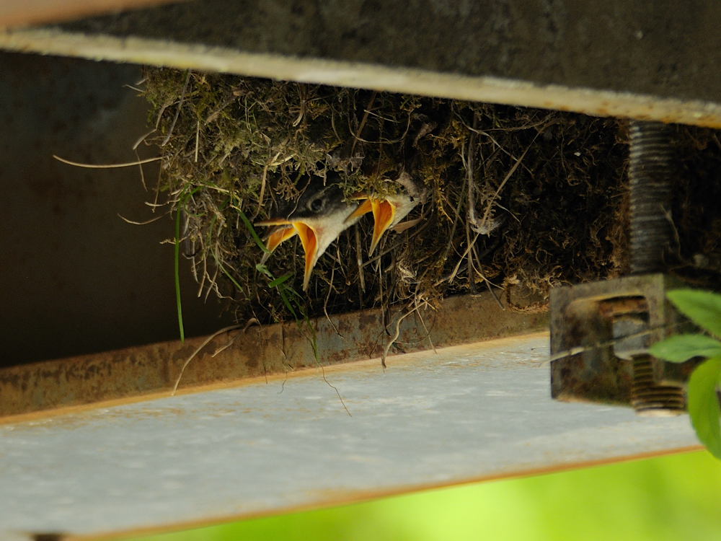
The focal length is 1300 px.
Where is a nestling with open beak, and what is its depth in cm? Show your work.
Position in the image: (313, 220)
Edge pixels: (263, 262), (342, 191)
Apparent span = sqrt((342 - 263)**2 + (262 - 191)**2) = 106 px
Actual span ~ 4.7 cm
Depth = focal length * actual span / apparent span = 1300 * 4.7 / 106 = 57.6 cm
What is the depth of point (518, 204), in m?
0.552
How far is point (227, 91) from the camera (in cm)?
57.2
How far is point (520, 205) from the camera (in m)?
0.553
